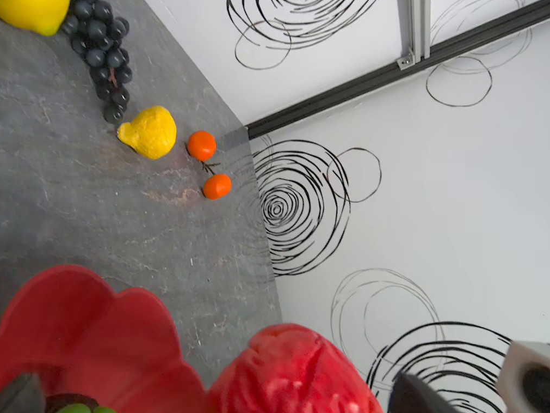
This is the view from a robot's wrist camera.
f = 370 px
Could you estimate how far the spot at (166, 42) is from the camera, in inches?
22.4
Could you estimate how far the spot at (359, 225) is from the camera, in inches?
32.2
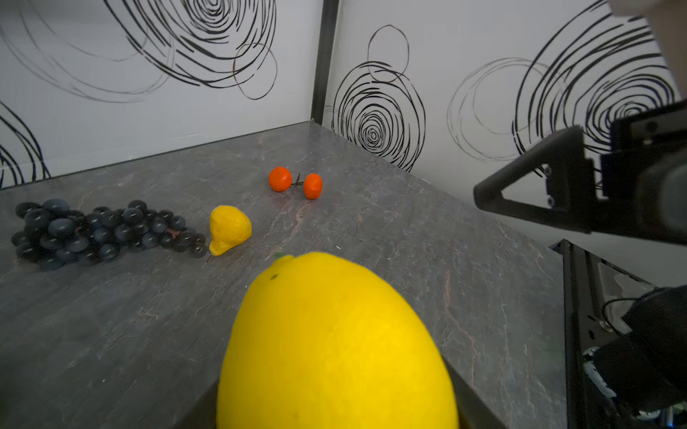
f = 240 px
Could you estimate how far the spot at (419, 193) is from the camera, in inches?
21.8
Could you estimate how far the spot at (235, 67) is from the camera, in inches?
21.4
